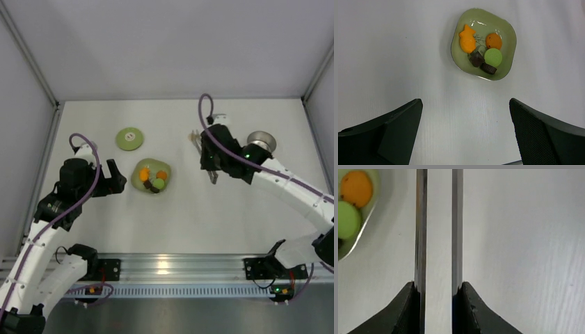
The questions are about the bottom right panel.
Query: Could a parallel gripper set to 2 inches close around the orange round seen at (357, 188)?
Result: Yes.
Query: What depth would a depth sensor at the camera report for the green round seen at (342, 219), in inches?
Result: 13.4 inches.
